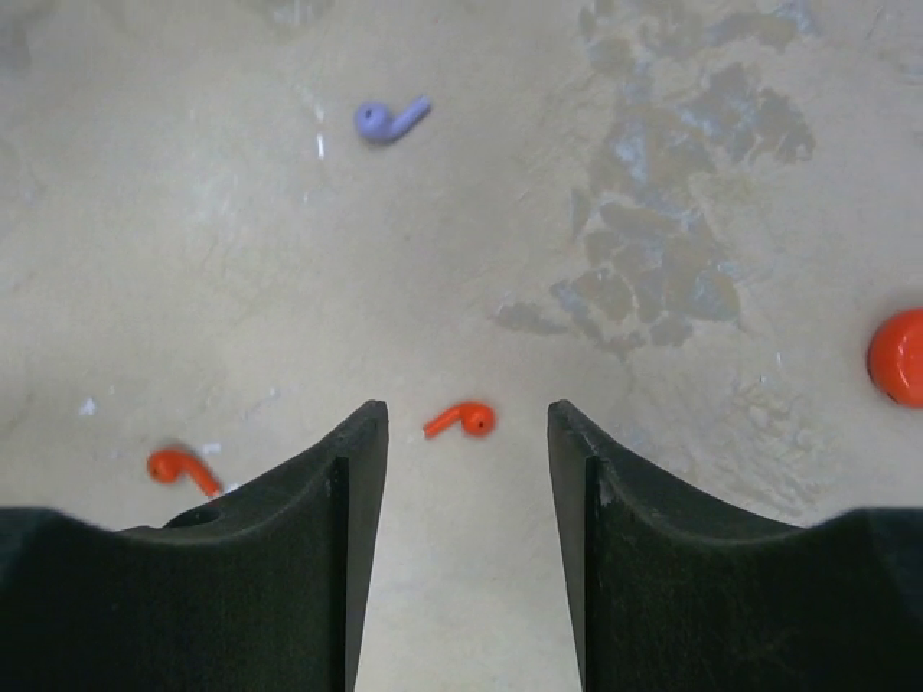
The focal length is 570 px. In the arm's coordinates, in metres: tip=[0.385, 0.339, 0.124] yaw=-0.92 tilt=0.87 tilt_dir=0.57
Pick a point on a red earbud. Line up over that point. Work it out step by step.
Red earbud: at (465, 417)
Where the gripper would land: (445, 381)
Gap right in the picture ~ 0.008 m
Gap up in the picture ~ -0.015 m
Picture right, in the arm's axes = (cos(yaw), sin(yaw)) = (cos(-0.92), sin(-0.92)) = (0.606, -0.796)
Picture up, in the arm's axes = (-sin(yaw), cos(yaw)) = (0.796, 0.606)
Move = gap right * picture right + gap up * picture up = 0.008 * (0.606, -0.796) + (-0.015) * (0.796, 0.606) = (-0.007, -0.015) m
New position = tip + move = (0.385, 0.339) + (-0.007, -0.015) = (0.378, 0.324) m
Distance to move = sqrt((-0.007)**2 + (-0.015)**2) = 0.017 m
Lined up before moving (within 0.02 m)? 0.017 < 0.02, so yes
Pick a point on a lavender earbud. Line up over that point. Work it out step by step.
Lavender earbud: at (385, 120)
Where the gripper would land: (445, 381)
Gap right in the picture ~ -0.025 m
Gap up in the picture ~ 0.111 m
Picture right, in the arm's axes = (cos(yaw), sin(yaw)) = (cos(-0.92), sin(-0.92)) = (0.606, -0.796)
Picture up, in the arm's axes = (-sin(yaw), cos(yaw)) = (0.796, 0.606)
Move = gap right * picture right + gap up * picture up = -0.025 * (0.606, -0.796) + 0.111 * (0.796, 0.606) = (0.073, 0.087) m
New position = tip + move = (0.385, 0.339) + (0.073, 0.087) = (0.458, 0.426) m
Distance to move = sqrt(0.073**2 + 0.087**2) = 0.114 m
Lined up before moving (within 0.02 m)? 0.114 >= 0.02, so no
